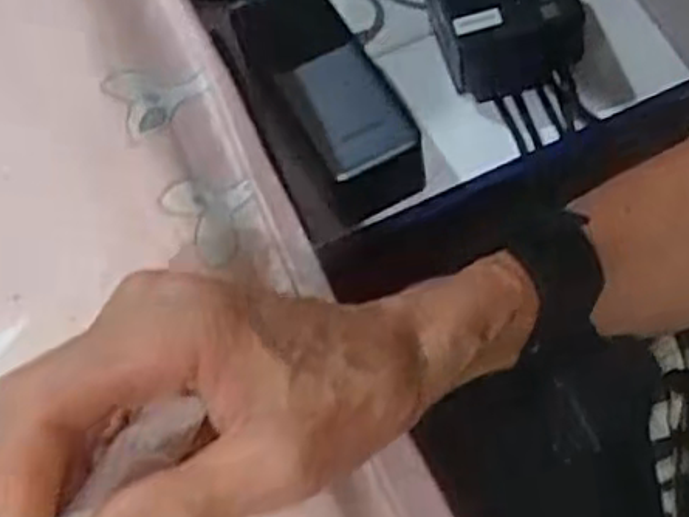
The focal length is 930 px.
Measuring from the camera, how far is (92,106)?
1.208 ft

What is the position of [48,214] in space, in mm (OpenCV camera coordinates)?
(-107, -16, 358)

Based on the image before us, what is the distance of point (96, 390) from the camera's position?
234mm

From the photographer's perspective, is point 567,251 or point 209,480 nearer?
point 209,480

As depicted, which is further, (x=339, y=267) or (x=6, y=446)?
(x=339, y=267)

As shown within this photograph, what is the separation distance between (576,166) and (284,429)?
0.340 metres

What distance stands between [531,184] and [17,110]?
0.277 m

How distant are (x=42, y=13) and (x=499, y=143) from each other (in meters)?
0.246

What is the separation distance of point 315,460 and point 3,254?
168 millimetres

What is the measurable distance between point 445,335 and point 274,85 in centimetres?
25.6

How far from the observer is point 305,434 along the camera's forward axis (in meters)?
0.241

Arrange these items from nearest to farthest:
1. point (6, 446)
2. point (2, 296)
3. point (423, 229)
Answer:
point (6, 446) < point (2, 296) < point (423, 229)

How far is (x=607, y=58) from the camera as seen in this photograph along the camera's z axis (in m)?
0.541

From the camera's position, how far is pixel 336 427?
247 millimetres

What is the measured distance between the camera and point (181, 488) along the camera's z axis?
0.764ft

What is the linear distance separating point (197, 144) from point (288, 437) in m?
0.156

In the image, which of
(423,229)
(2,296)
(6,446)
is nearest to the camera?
(6,446)

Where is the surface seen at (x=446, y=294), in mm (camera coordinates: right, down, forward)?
(34, 12, 303)

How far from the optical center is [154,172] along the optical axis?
346 millimetres

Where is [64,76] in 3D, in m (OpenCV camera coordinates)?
(-0.106, -0.069, 0.377)

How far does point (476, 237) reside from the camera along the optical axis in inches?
21.20

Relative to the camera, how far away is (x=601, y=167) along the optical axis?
534mm

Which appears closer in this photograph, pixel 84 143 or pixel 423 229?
pixel 84 143
